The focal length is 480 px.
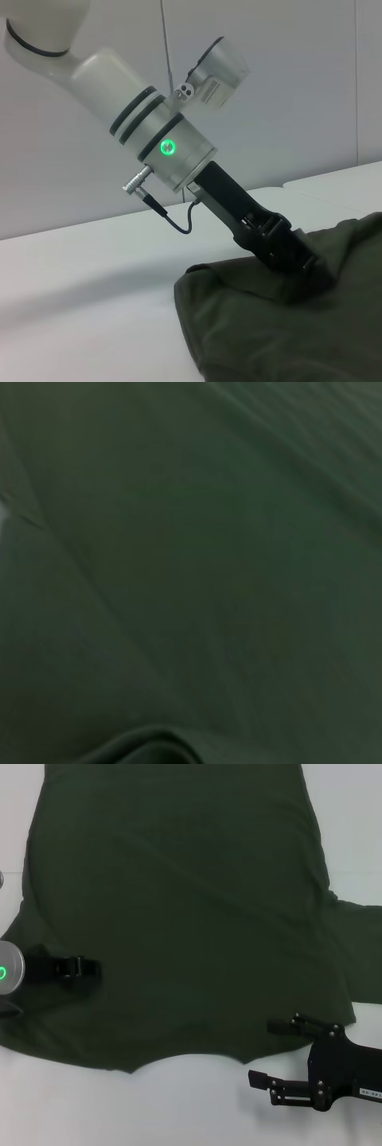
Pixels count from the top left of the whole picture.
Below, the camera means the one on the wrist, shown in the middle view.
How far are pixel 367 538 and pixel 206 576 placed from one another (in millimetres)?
144

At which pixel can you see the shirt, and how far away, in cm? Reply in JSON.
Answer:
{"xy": [237, 580], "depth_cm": 27.3}

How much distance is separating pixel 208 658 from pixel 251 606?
5.0cm

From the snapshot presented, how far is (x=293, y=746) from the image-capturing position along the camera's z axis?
222 millimetres

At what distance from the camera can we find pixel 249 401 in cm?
39.8

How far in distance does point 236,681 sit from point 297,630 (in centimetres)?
5.8

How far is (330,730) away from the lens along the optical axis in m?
0.237

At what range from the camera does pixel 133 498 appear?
28.0cm

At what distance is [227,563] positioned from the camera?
27.8 centimetres

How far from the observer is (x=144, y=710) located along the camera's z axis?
20.1cm

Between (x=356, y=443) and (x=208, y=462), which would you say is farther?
(x=356, y=443)

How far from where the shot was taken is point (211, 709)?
0.213m

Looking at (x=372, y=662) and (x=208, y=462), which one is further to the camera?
(x=208, y=462)

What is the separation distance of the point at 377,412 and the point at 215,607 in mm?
336

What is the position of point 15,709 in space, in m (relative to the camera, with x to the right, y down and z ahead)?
(-0.066, 0.052, 0.181)

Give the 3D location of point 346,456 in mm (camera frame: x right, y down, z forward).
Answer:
(126, -95, 406)

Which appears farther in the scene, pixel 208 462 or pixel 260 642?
pixel 208 462

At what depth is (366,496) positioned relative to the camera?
1.248ft
